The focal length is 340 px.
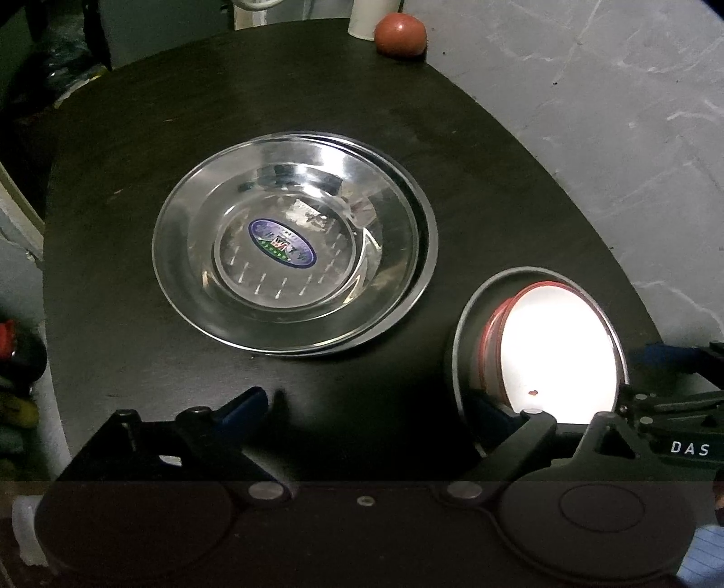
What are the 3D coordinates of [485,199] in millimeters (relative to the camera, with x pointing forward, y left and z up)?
(271, -103, 96)

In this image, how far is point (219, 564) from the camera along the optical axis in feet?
0.118

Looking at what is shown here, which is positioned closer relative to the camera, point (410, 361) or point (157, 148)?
point (410, 361)

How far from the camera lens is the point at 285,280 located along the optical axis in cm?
19.8

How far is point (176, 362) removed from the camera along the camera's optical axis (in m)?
0.176

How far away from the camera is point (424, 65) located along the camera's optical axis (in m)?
0.369

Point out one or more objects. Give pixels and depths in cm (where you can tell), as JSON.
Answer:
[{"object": "steel bowl", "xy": [461, 325]}, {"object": "red round fruit", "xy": [401, 34], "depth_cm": 32.2}, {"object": "dark round table", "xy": [135, 181], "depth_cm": 22.0}, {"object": "white cylinder", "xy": [368, 18]}]

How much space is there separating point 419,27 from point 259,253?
1.242 feet

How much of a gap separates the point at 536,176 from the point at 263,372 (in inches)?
12.61

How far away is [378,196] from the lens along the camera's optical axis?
0.219 meters

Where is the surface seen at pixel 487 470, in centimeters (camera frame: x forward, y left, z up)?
(6.7, -2.7, -3.6)

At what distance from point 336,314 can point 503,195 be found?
201 mm

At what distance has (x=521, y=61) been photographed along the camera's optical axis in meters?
0.267

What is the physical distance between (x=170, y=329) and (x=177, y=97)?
0.273 m

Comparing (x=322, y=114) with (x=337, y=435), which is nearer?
(x=337, y=435)

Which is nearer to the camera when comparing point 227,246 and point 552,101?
point 227,246

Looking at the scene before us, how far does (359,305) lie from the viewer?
18.8cm

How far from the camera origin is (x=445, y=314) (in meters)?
0.219
